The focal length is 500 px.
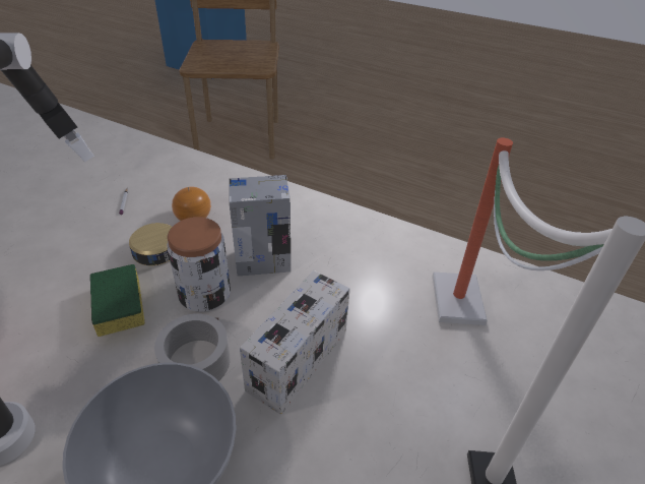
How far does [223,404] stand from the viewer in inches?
25.05

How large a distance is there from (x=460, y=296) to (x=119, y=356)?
0.539 metres

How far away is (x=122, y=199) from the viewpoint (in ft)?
3.332

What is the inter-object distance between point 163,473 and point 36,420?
196 millimetres

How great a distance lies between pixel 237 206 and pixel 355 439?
37.2cm

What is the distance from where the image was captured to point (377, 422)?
68.1cm

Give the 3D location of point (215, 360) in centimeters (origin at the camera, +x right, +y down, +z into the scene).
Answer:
(-14.6, 16.1, 68.8)

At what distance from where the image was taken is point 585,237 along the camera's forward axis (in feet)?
1.349

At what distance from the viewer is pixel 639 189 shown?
7.950ft

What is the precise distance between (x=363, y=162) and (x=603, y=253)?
220.1 cm

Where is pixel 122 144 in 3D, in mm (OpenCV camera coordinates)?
(-481, -233, 1180)

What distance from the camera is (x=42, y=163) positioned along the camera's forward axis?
43.81 inches

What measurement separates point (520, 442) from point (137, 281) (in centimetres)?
60.4

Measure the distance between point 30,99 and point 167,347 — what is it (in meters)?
0.473

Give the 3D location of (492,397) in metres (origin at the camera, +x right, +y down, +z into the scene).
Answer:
(0.237, 0.217, 0.715)

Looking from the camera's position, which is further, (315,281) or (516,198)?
(315,281)

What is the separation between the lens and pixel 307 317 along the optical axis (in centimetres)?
68.0

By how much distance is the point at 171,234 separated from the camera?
74.4cm

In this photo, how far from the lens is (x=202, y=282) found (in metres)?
0.760
